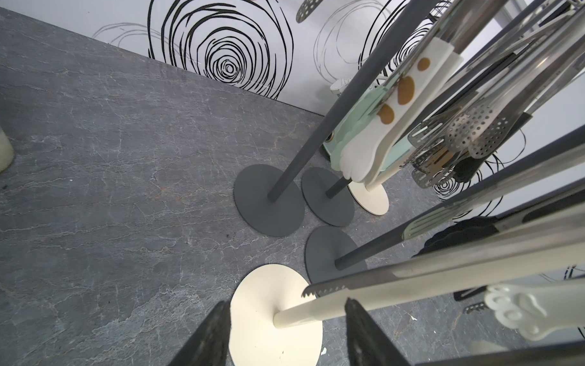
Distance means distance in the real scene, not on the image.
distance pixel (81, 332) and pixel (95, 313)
0.6 inches.
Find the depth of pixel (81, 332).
7.7 inches.
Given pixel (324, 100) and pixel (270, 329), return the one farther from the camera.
Pixel (324, 100).
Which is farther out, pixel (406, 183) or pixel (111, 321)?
Pixel (406, 183).
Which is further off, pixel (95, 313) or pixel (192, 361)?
Pixel (95, 313).
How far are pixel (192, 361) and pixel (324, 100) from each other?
26.9 inches.
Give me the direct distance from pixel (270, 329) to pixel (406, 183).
23.9 inches.
